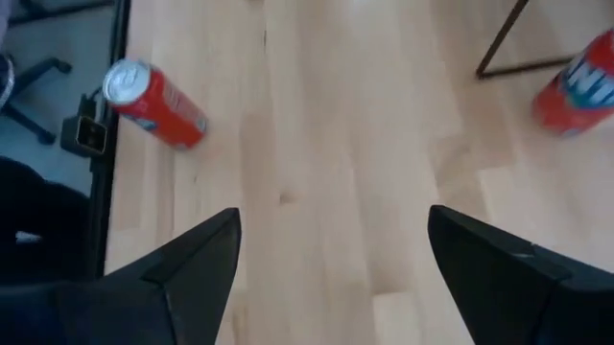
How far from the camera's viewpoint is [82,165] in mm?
439

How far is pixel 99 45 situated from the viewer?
0.504m

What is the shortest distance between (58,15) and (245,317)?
23.78 inches

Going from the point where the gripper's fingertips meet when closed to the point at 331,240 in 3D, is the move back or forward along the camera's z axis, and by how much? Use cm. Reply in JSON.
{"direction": "forward", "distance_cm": 25.4}

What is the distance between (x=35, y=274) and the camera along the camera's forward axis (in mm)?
406

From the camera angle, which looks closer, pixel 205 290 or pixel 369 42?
pixel 205 290

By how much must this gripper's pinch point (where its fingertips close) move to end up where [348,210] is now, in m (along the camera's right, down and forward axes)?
(0.040, 0.026, 0.261)

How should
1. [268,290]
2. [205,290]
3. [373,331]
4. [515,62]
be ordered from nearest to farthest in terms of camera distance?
[205,290] → [373,331] → [268,290] → [515,62]

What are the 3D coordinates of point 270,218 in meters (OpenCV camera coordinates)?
(-0.044, 0.057, 0.381)

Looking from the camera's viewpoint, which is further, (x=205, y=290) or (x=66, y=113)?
(x=66, y=113)

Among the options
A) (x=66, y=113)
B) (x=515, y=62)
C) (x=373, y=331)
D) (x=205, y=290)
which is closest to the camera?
(x=205, y=290)

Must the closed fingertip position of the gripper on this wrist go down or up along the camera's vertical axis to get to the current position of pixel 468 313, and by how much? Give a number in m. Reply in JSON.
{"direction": "down", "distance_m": 0.021}

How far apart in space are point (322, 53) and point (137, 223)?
0.342 metres

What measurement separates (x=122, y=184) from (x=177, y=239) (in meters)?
0.412

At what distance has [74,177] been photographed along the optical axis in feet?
1.431

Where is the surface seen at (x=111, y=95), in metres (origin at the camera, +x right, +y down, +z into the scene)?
(-0.201, -0.080, 0.320)

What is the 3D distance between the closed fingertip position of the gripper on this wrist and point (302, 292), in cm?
26.8

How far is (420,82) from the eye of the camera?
0.406 meters

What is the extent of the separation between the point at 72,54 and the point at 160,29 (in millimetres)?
152

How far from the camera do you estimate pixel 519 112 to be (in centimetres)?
37.5

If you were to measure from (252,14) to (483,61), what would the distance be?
0.335 meters

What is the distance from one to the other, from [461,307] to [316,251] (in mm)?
279

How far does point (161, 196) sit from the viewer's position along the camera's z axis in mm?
412

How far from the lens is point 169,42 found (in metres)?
0.492

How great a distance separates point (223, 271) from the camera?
86 mm

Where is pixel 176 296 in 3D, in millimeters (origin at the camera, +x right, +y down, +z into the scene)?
(-26, 25, 62)

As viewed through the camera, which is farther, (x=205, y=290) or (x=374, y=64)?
(x=374, y=64)
